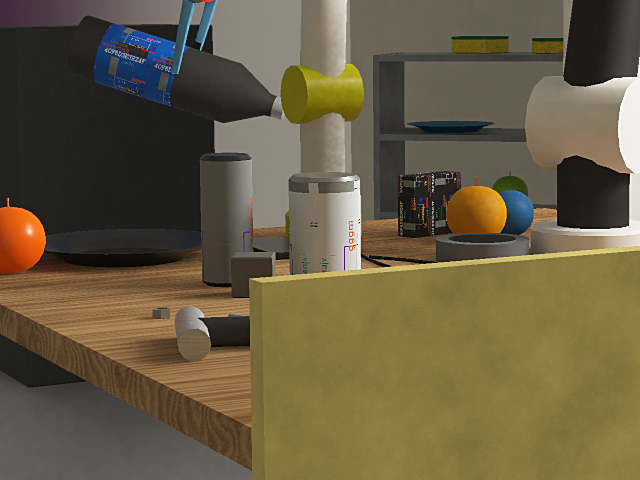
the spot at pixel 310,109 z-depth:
213 cm
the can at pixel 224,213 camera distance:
181 cm
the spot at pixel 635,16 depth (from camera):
199 cm
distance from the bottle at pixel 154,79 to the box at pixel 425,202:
50 cm
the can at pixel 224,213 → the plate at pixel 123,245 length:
33 cm
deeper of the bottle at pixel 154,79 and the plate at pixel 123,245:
the bottle
